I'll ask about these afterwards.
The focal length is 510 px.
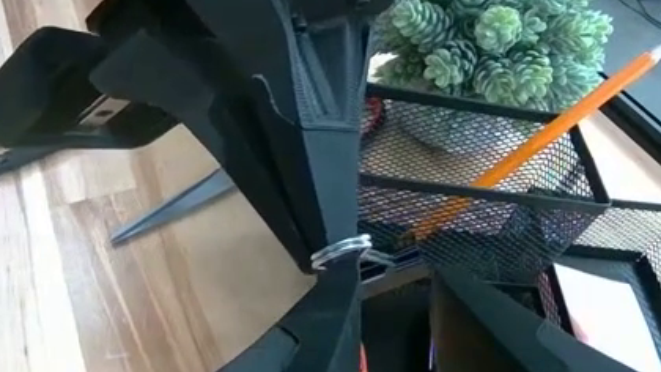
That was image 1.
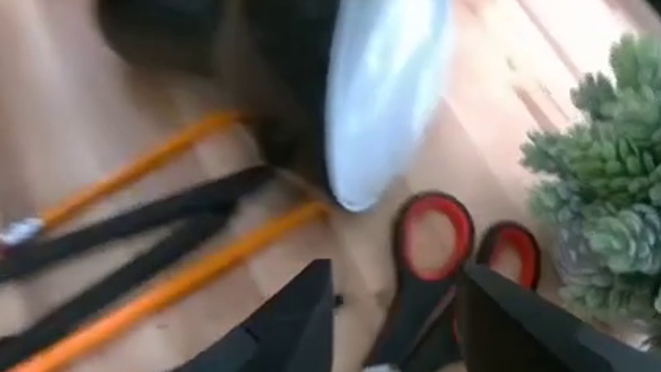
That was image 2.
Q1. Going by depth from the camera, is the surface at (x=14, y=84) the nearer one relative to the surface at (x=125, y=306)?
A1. Nope.

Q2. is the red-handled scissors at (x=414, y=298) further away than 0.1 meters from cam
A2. Yep.

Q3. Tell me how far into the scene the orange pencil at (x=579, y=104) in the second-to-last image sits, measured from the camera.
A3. Close to 0.204 meters.

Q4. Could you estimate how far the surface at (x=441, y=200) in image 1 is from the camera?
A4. Depth: 0.206 meters.

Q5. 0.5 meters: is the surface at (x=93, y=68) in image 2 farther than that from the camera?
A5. Nope.

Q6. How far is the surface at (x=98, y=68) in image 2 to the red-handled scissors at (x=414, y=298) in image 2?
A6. Best guess: 0.186 meters.

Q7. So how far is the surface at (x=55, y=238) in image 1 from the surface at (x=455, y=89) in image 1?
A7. They're about 0.210 meters apart.

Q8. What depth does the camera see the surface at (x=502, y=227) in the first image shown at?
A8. 0.214 meters, roughly.

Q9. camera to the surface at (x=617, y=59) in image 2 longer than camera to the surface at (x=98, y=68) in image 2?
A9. Nope.

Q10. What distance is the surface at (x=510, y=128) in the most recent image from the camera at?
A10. The camera is 0.274 meters from the surface at (x=510, y=128) in the most recent image.

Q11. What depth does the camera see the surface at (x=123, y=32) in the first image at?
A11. The depth is 0.152 meters.

